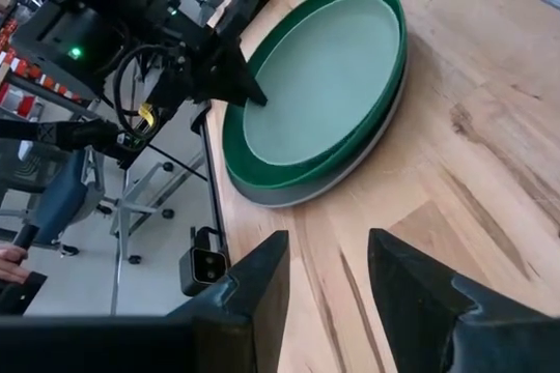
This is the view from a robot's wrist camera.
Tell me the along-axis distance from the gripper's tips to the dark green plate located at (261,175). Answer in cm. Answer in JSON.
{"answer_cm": 25.1}

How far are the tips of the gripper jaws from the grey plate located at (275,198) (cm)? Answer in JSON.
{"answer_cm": 24.3}

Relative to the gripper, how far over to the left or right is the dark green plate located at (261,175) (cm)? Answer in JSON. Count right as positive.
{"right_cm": -5.4}

